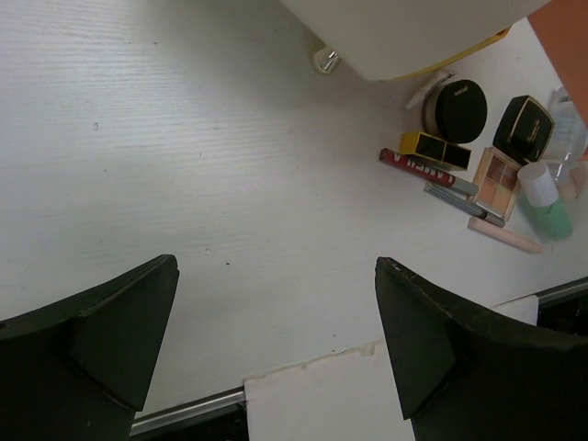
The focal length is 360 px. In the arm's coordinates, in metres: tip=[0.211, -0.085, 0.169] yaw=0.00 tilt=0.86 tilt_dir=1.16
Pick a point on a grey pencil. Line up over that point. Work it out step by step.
Grey pencil: at (458, 199)
Going straight down, the gripper lands at: (199, 223)
Error right in the image: about 0.279 m
Error up in the image: about 0.015 m
Image right, in the arm's axes = (cos(yaw), sin(yaw)) = (cos(0.00), sin(0.00)) = (1.000, 0.000)
Image up, in the arm's axes = (-sin(yaw), cos(yaw)) = (0.000, 1.000)
Move = error right * image right + error up * image up = 0.279 * (1.000, 0.000) + 0.015 * (0.000, 1.000) = (0.279, 0.015) m
New position = tip + move = (0.211, -0.085) + (0.279, 0.015) = (0.490, -0.070) m
Length of the move = sqrt(0.279^2 + 0.015^2) = 0.279 m
Lined up before moving (within 0.02 m)? 0.279 >= 0.02, so no
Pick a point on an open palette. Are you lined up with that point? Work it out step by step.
Open palette: at (496, 176)
Going straight down, the gripper lands at: (199, 223)
Error right in the image: about 0.335 m
Error up in the image: about 0.041 m
Image right, in the arm's axes = (cos(yaw), sin(yaw)) = (cos(0.00), sin(0.00)) = (1.000, 0.000)
Image up, in the arm's axes = (-sin(yaw), cos(yaw)) = (0.000, 1.000)
Move = error right * image right + error up * image up = 0.335 * (1.000, 0.000) + 0.041 * (0.000, 1.000) = (0.335, 0.041) m
New position = tip + move = (0.211, -0.085) + (0.335, 0.041) = (0.546, -0.044) m
Length of the move = sqrt(0.335^2 + 0.041^2) = 0.337 m
Lined up (within 0.02 m)? 0.337 >= 0.02, so no
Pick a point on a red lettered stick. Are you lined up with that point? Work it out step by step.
Red lettered stick: at (409, 160)
Going straight down, the gripper lands at: (199, 223)
Error right in the image: about 0.202 m
Error up in the image: about 0.056 m
Image right, in the arm's axes = (cos(yaw), sin(yaw)) = (cos(0.00), sin(0.00)) = (1.000, 0.000)
Image up, in the arm's axes = (-sin(yaw), cos(yaw)) = (0.000, 1.000)
Move = error right * image right + error up * image up = 0.202 * (1.000, 0.000) + 0.056 * (0.000, 1.000) = (0.202, 0.056) m
New position = tip + move = (0.211, -0.085) + (0.202, 0.056) = (0.413, -0.029) m
Length of the move = sqrt(0.202^2 + 0.056^2) = 0.210 m
Lined up (within 0.02 m)? 0.210 >= 0.02, so no
